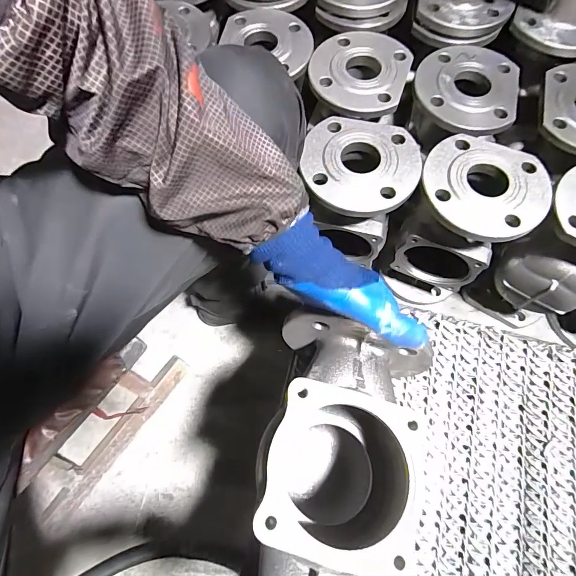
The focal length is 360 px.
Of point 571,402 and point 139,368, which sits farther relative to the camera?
point 139,368

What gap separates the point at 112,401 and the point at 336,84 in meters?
0.637

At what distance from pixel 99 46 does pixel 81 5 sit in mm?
23

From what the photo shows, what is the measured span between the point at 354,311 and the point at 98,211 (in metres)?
0.221

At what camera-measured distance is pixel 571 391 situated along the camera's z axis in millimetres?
438

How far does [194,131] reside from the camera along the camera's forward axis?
0.725 feet

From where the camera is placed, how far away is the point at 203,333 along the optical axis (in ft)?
2.237

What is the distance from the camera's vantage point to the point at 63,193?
289 mm

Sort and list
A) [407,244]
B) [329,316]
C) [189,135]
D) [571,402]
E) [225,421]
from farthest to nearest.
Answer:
[225,421] > [407,244] > [571,402] > [329,316] > [189,135]

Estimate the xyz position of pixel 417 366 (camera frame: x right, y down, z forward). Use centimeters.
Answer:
(13.6, 8.3, 37.5)

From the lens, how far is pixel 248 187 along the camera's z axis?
0.838 feet

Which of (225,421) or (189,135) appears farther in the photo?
(225,421)

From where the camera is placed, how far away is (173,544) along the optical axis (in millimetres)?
566

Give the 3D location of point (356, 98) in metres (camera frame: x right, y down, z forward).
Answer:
(0.097, -0.269, 0.505)

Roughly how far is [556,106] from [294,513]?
60.6cm

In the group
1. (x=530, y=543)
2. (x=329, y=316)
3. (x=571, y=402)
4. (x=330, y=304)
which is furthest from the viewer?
(x=571, y=402)

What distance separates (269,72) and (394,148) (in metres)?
0.240

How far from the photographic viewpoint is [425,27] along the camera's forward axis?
0.540m

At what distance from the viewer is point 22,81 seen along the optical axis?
0.573 feet

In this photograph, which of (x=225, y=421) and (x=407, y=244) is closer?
(x=407, y=244)

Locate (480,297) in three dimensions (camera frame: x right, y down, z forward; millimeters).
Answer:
(364, 19, 674)

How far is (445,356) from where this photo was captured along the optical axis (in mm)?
456

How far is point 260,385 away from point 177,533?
26.5cm
